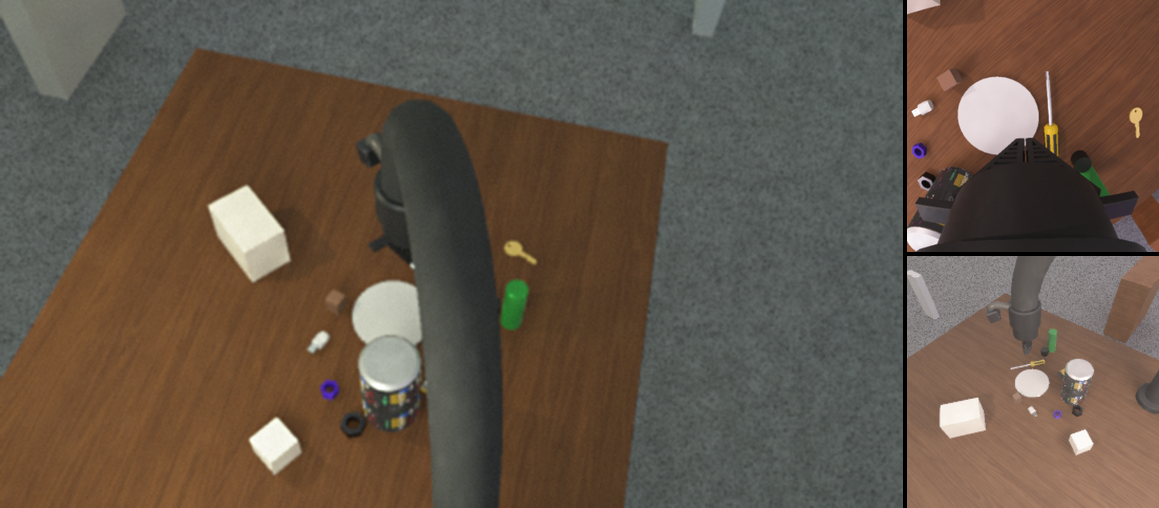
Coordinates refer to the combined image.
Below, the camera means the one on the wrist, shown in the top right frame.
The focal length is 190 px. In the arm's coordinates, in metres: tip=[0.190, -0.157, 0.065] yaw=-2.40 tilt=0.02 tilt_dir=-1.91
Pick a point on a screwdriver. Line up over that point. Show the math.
Screwdriver: at (1051, 127)
Going straight down, the gripper lands at: (1022, 111)
Offset right in the image ≈ 0.033 m
Offset up in the image ≈ -0.018 m
Image right, in the arm's axes = (cos(yaw), sin(yaw)) = (cos(-2.40), sin(-2.40)) = (-0.737, -0.675)
Image up, in the arm's axes = (-sin(yaw), cos(yaw)) = (0.675, -0.737)
Move = offset right · image right + offset up · image up = 0.033 · (-0.737, -0.675) + (-0.018) · (0.675, -0.737) = (-0.036, -0.009) m
New position = tip + move = (0.190, -0.157) + (-0.036, -0.009) = (0.154, -0.166) m
Distance to move = √((-0.036)² + (-0.009)²) = 0.037 m
Lined up to begin with (within 0.02 m)? 0.037 ≥ 0.02, so no
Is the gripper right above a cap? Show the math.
Cap: at (1080, 161)
Going straight down, the gripper lands at: (1022, 111)
Offset right in the image ≈ 0.072 m
Offset up in the image ≈ -0.066 m
Image right, in the arm's axes = (cos(yaw), sin(yaw)) = (cos(-2.40), sin(-2.40)) = (-0.737, -0.675)
Image up, in the arm's axes = (-sin(yaw), cos(yaw)) = (0.675, -0.737)
Move = offset right · image right + offset up · image up = 0.072 · (-0.737, -0.675) + (-0.066) · (0.675, -0.737) = (-0.098, 0.000) m
New position = tip + move = (0.190, -0.157) + (-0.098, 0.000) = (0.092, -0.157) m
Distance to move = √((-0.098)² + 0.000²) = 0.098 m
Lined up (within 0.02 m)? 0.098 ≥ 0.02, so no
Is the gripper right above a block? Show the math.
Block: at (949, 79)
Going straight down, the gripper lands at: (1022, 111)
Offset right in the image ≈ -0.078 m
Offset up in the image ≈ 0.045 m
Image right, in the arm's axes = (cos(yaw), sin(yaw)) = (cos(-2.40), sin(-2.40)) = (-0.737, -0.675)
Image up, in the arm's axes = (-sin(yaw), cos(yaw)) = (0.675, -0.737)
Move = offset right · image right + offset up · image up = -0.078 · (-0.737, -0.675) + 0.045 · (0.675, -0.737) = (0.088, 0.019) m
New position = tip + move = (0.190, -0.157) + (0.088, 0.019) = (0.278, -0.138) m
Distance to move = √(0.088² + 0.019²) = 0.090 m
Lined up (within 0.02 m)? 0.090 ≥ 0.02, so no
